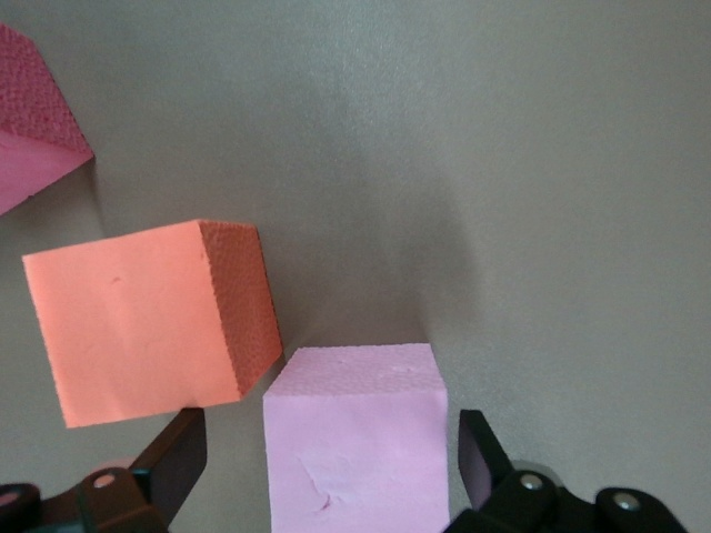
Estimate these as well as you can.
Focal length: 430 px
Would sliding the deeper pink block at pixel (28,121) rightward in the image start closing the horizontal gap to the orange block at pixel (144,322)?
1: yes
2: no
1
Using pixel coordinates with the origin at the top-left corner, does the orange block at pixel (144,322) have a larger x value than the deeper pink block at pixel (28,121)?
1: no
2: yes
2
